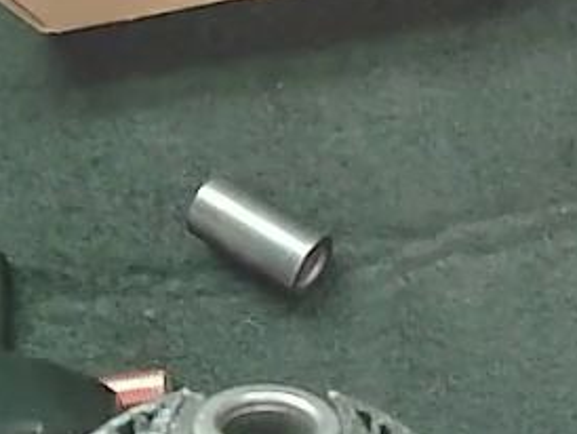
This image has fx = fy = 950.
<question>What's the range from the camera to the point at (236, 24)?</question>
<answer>27.1 centimeters</answer>
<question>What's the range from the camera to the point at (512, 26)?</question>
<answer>24.9 centimeters</answer>
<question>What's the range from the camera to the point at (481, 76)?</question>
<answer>24.9 centimeters</answer>
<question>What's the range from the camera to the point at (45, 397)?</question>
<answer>19.0 centimeters</answer>
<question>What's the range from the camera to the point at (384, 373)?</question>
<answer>24.6 centimeters</answer>
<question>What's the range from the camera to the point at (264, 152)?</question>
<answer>26.2 centimeters</answer>
